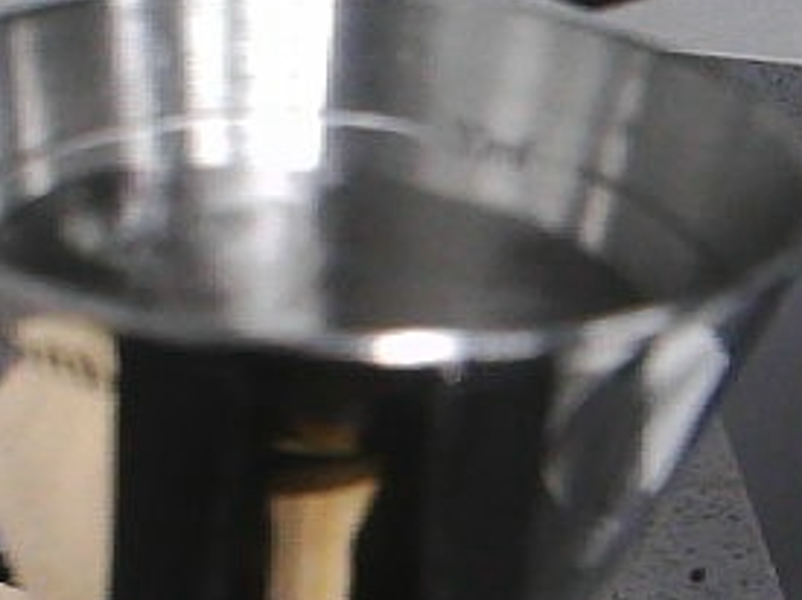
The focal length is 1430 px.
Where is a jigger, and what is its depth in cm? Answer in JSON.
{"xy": [333, 301], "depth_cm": 10.1}
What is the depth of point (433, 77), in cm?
10.2
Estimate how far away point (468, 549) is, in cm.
6.1
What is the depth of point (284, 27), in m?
0.101
